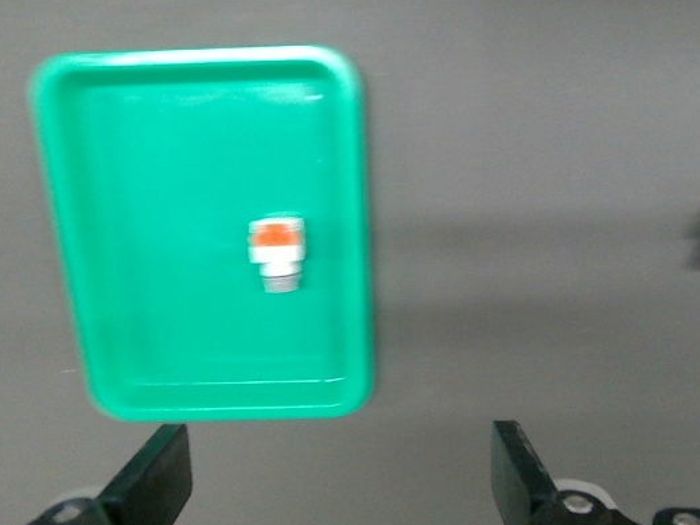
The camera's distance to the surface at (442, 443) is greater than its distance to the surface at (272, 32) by 10.1 cm.
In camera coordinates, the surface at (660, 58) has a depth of 42.1 cm.
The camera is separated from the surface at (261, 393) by 51.4 cm.
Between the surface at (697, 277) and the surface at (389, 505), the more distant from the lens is the surface at (389, 505).
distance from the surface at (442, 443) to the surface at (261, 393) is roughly 19.1 cm
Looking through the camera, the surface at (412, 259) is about 48.1 cm away.
